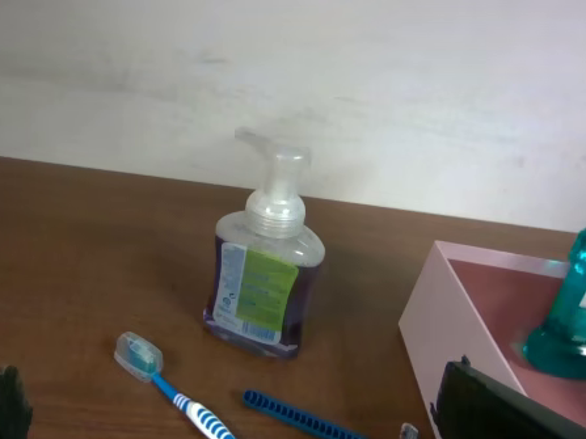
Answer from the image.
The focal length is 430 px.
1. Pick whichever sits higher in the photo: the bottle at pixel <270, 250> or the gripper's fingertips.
the bottle at pixel <270, 250>
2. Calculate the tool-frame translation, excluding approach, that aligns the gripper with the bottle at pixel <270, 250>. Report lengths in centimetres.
2.4 centimetres right and 6.4 centimetres down
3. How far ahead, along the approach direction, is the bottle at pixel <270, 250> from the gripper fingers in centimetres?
18.6 centimetres
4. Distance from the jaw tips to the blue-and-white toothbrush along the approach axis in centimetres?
16.3 centimetres
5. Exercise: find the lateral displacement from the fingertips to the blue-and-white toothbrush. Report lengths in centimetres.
7.0 centimetres left
